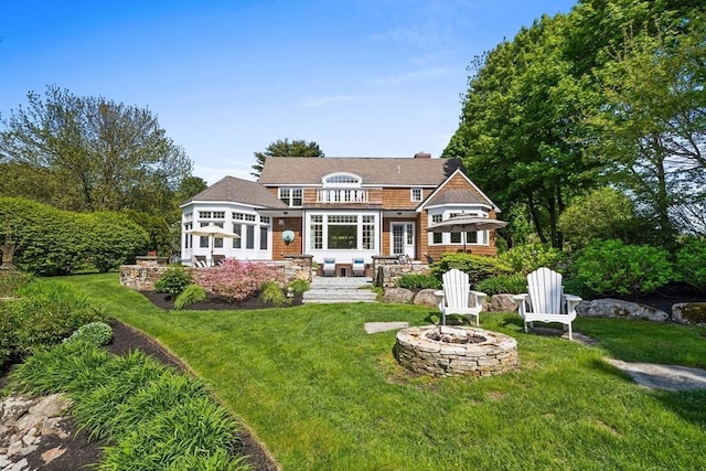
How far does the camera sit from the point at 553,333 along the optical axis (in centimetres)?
620

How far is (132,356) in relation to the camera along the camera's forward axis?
4.53 metres

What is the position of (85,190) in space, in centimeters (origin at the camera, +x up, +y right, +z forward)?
(311, -1837, 2264)

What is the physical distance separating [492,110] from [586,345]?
17.8m

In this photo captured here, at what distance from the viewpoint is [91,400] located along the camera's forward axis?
3.58 metres

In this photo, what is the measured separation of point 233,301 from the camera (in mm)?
9273

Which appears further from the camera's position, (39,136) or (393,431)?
(39,136)

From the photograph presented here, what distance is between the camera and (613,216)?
1101 cm

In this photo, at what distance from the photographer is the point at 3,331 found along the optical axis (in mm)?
5141

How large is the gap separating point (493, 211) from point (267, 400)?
56.9 ft

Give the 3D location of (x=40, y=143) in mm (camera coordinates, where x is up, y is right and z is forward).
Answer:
(5946, -20308, 21406)

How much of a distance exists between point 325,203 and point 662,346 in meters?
14.8

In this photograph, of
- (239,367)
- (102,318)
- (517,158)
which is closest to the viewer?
(239,367)

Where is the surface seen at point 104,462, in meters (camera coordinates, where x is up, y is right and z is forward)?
(-1.96, -2.15, 2.84)

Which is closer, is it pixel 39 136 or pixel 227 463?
pixel 227 463

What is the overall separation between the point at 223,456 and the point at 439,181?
2017 cm

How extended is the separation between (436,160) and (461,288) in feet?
59.3

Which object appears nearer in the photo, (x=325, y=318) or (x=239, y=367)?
(x=239, y=367)

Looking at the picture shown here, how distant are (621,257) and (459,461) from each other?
24.6 ft

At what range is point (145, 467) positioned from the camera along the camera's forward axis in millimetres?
2576

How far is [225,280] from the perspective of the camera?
364 inches

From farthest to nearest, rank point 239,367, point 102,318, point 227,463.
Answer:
point 102,318 → point 239,367 → point 227,463

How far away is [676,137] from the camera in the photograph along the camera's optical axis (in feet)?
28.9
